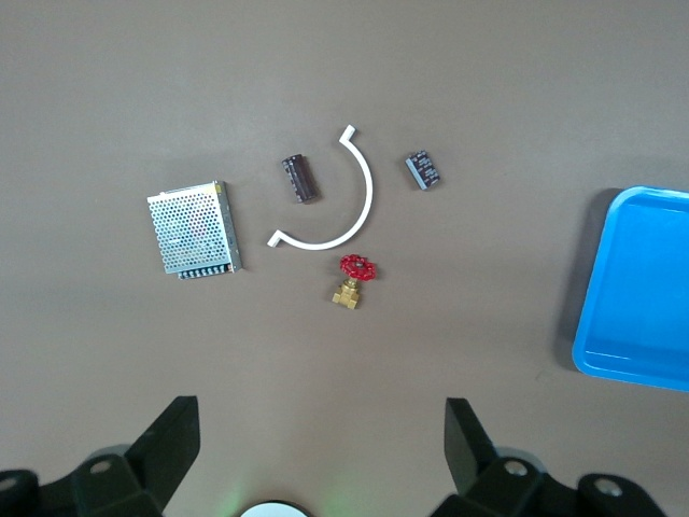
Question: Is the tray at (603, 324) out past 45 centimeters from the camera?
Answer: yes

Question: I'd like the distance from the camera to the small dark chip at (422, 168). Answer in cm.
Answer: Roughly 54.8 centimeters from the viewpoint.

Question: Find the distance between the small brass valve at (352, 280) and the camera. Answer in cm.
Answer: Its depth is about 59.4 centimeters.

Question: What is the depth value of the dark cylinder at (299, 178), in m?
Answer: It's about 0.564 meters away.

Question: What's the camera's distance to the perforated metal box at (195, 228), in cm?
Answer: 57.3 centimeters or so.

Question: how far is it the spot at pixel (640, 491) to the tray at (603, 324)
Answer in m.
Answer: It's about 0.581 meters.

